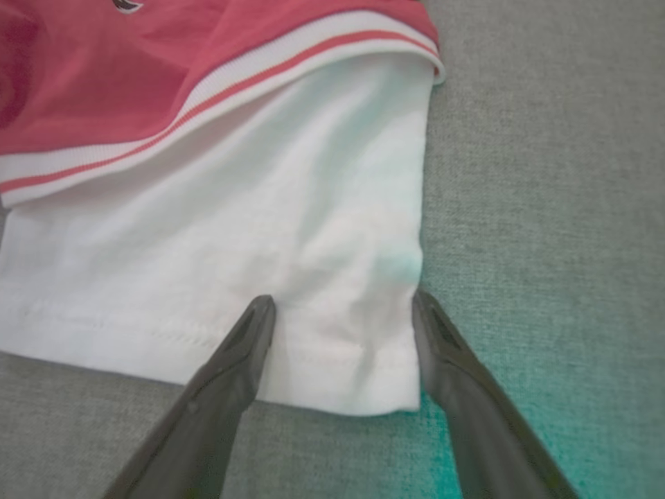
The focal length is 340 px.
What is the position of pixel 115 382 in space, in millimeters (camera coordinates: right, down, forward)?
(-65, 40, 98)

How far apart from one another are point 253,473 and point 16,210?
11.4 centimetres

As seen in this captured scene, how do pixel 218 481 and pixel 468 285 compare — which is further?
pixel 468 285

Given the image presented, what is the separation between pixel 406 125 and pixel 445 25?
0.208 ft

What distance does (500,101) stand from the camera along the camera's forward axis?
5.03 inches

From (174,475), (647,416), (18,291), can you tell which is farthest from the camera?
(18,291)

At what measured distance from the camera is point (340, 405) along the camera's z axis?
0.09 metres

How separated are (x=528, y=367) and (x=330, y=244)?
65 millimetres

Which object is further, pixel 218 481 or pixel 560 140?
pixel 560 140

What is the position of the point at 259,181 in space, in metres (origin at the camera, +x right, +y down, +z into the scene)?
(-0.024, -0.022, 0.114)

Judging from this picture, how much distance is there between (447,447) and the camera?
8.4 cm

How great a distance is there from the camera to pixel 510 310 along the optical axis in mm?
96

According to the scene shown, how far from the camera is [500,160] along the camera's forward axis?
0.382 ft

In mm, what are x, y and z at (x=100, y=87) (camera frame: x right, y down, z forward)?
(-80, -56, 122)

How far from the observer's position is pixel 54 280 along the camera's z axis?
0.11 meters

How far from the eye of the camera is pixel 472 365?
75mm

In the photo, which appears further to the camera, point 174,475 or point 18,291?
point 18,291

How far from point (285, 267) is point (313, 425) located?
0.04m

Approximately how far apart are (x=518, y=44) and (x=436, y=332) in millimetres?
127

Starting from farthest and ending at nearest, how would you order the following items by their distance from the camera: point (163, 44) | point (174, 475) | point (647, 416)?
point (163, 44)
point (647, 416)
point (174, 475)

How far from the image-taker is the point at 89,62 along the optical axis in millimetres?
119

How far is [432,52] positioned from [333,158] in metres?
0.06

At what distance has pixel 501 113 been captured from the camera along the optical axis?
0.12m
